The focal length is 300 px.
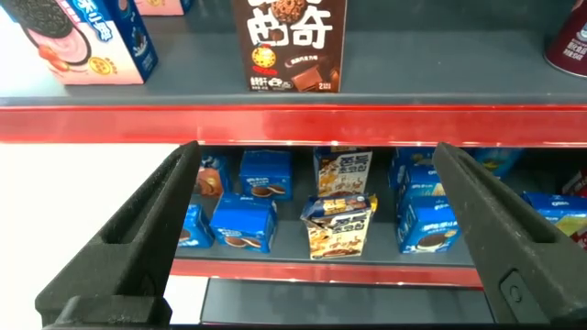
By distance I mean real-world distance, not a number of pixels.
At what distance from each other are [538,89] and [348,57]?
17.7 cm

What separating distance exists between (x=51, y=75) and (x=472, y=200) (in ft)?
1.192

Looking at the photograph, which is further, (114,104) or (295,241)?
(295,241)

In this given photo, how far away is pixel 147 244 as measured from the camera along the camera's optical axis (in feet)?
0.267

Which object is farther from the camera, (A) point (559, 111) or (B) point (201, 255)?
(B) point (201, 255)

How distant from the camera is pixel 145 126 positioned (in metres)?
0.256

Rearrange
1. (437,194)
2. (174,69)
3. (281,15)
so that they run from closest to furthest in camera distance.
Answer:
(281,15) < (174,69) < (437,194)

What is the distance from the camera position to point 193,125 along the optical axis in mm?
250

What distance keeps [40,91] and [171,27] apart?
0.478ft

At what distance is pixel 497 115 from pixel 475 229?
168 millimetres

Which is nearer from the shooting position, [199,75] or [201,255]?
[199,75]

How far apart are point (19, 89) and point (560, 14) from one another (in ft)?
1.905

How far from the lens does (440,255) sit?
0.566 m

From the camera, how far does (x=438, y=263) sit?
558mm

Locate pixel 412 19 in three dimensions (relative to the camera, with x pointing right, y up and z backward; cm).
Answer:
(14.3, 17.9, -35.7)

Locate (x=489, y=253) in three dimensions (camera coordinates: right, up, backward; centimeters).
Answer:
(6.0, -2.6, -9.1)

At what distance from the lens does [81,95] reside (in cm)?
26.6

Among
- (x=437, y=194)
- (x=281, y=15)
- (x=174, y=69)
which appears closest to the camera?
(x=281, y=15)

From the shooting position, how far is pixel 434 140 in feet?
0.771

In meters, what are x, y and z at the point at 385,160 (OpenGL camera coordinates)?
(0.212, 0.018, -0.687)

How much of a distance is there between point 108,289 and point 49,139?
0.274m

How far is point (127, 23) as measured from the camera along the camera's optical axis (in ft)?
0.823

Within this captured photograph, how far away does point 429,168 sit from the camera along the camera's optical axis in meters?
0.550
